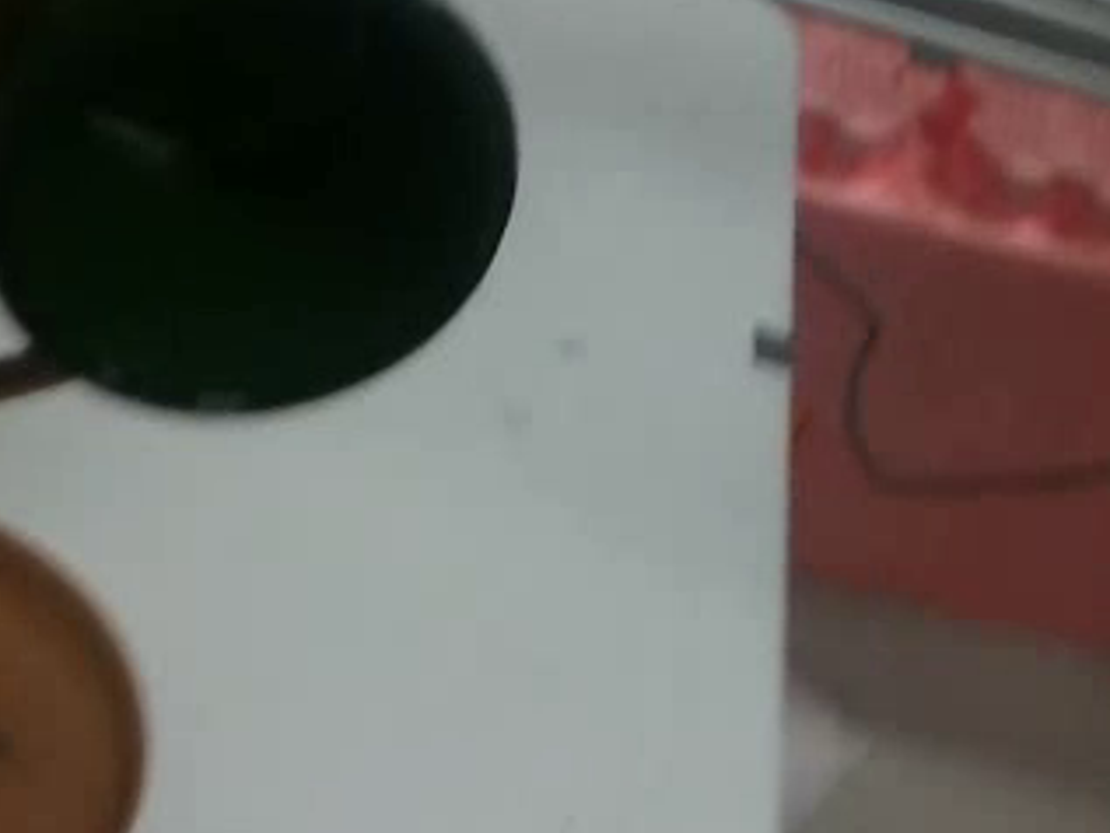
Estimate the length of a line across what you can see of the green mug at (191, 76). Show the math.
Actual size ≈ 8.4 cm
Edge pixels: (6, 50), (512, 123)
Apparent size = sqrt((512 - 6)^2 + (123 - 50)^2) = 511 px
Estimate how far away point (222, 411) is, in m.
0.379
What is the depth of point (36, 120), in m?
0.347
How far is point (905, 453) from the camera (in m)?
1.344
